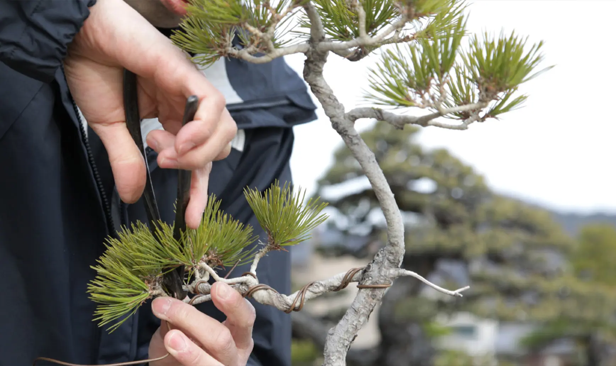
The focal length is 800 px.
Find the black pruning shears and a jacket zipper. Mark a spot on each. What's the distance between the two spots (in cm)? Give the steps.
Black pruning shears: pixel (148, 193), depth: about 45.2 cm
Jacket zipper: pixel (92, 163), depth: about 54.9 cm
Offset in the image plane: about 6.1 cm
Depth offset = 54.9 - 45.2 = 9.7 cm
Total distance = sqrt(offset in the image plane^2 + depth offset^2) = sqrt(6.1^2 + 9.7^2) = 11.5 cm
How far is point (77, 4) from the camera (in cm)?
41.0
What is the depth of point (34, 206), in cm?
54.9
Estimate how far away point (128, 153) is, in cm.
43.4
